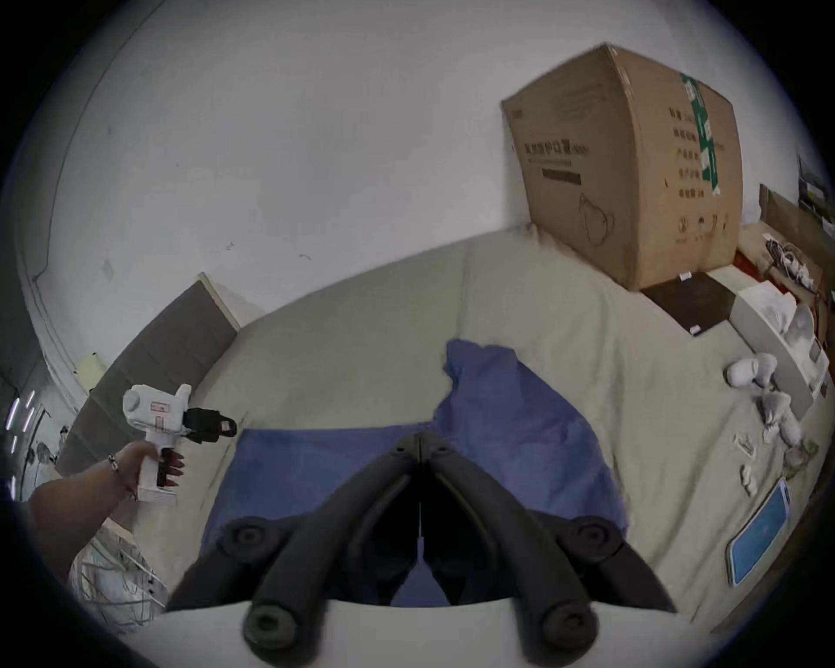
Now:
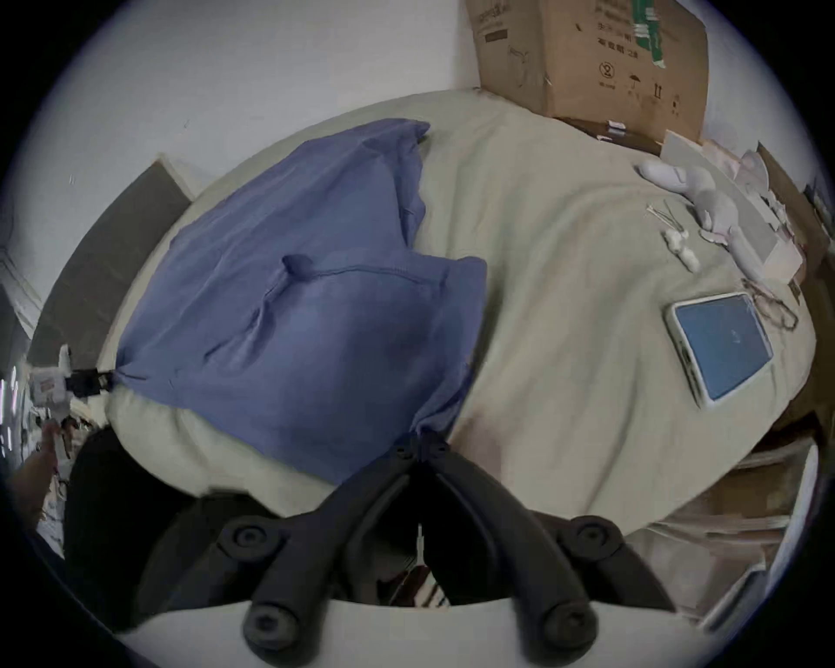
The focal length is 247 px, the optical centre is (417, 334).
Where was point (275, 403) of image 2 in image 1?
out of view
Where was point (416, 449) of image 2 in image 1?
on the gripper
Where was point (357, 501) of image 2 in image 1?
on the gripper
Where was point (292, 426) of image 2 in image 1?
out of view
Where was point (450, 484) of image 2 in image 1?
on the gripper
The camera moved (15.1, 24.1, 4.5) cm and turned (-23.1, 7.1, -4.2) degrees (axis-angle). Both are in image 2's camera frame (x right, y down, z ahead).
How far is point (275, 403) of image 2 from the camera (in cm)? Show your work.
In image 1: out of view, so can't triangulate
Depth by eye ≈ 14.5 cm
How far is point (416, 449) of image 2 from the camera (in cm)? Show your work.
In image 1: it moves with the camera, so can't triangulate
Depth by eye ≈ 9.2 cm
